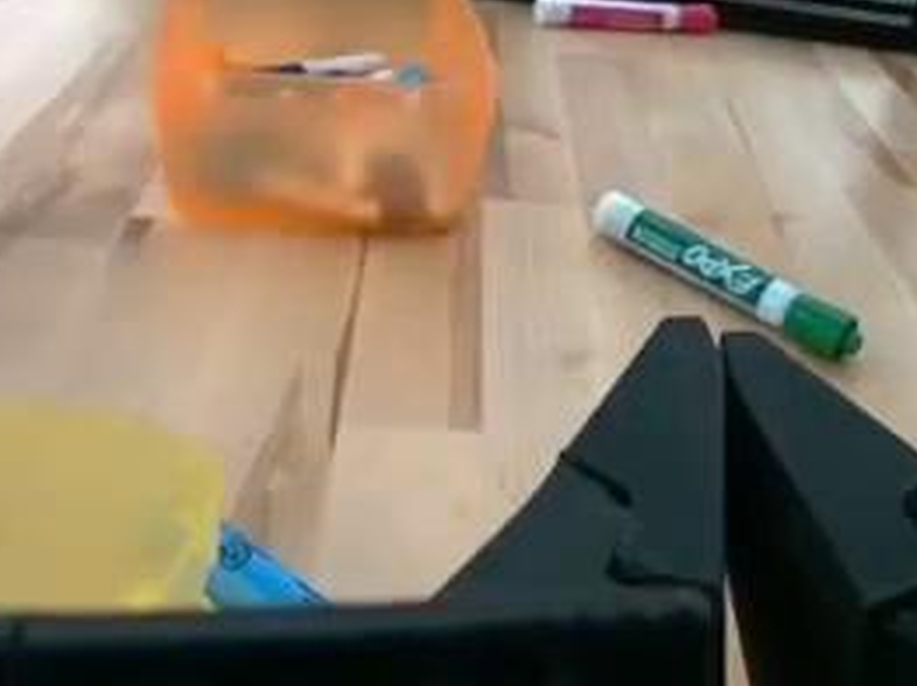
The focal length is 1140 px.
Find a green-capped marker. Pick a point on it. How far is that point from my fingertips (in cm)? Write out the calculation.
Where the fingertips would meet: pixel (730, 377), depth ≈ 11.0 cm
Green-capped marker: pixel (659, 239), depth ≈ 45.8 cm
Ahead = object depth - fingertip depth = 45.8 - 11.0 = 34.8 cm
Right of the fingertips ≈ 0.4 cm
Down from the fingertips ≈ 0.5 cm
Straight-line distance = √(ahead² + right² + down²) = √(34.8² + 0.4² + 0.5²) = 34.8 cm
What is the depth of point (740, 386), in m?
0.09
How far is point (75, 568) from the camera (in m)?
0.24
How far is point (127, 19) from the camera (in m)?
0.59
